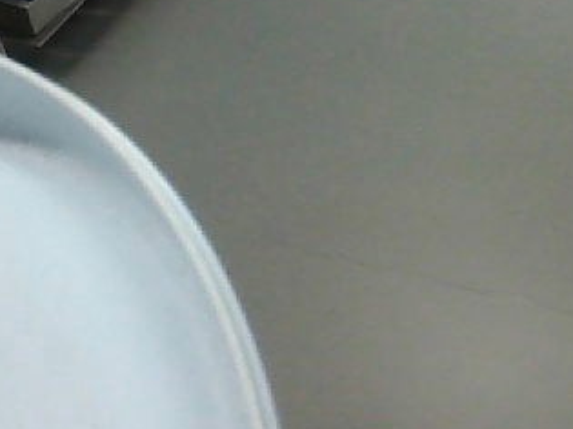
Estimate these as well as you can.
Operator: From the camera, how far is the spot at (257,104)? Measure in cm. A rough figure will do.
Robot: 159 cm
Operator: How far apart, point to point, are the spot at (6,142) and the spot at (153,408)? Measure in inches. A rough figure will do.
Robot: 2 in
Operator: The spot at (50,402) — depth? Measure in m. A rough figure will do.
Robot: 0.14 m
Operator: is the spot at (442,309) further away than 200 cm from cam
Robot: No
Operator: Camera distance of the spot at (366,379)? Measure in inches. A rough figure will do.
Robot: 61 in
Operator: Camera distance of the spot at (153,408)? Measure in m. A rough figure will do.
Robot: 0.14 m
